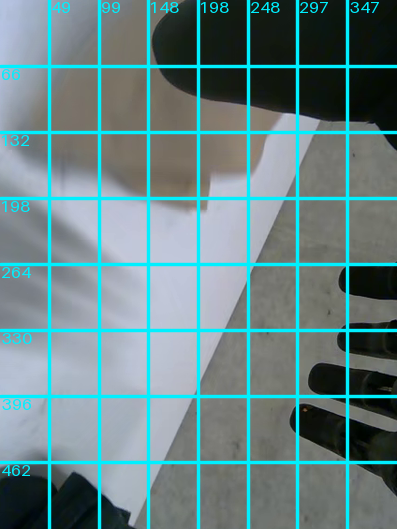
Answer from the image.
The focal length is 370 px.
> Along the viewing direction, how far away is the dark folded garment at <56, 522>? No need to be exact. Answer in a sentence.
The dark folded garment at <56, 522> sits 11 in from the camera.
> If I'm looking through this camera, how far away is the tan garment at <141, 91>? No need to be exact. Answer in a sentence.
Along the camera's viewing axis, the tan garment at <141, 91> is 12 in out.
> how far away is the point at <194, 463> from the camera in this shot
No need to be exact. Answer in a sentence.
As far as I can tell, the point at <194, 463> is 25 in from the camera.
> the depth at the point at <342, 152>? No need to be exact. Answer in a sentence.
The point at <342, 152> sits 31 in from the camera.
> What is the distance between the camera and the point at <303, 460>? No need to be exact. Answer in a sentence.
The photo places the point at <303, 460> at a depth of 23 in.
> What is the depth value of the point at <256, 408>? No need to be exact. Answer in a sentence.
From the lens, the point at <256, 408> is about 25 in away.
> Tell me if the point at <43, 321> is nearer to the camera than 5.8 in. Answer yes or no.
No.
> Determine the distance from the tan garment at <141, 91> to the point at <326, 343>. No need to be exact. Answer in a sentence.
As the crow flies, the tan garment at <141, 91> to the point at <326, 343> is 20 in.
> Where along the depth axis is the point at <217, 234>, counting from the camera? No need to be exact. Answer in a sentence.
Looking through the camera, the point at <217, 234> is about 21 in away.
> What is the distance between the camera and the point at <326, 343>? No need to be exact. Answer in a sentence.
From where the picture was taken, the point at <326, 343> is about 25 in away.
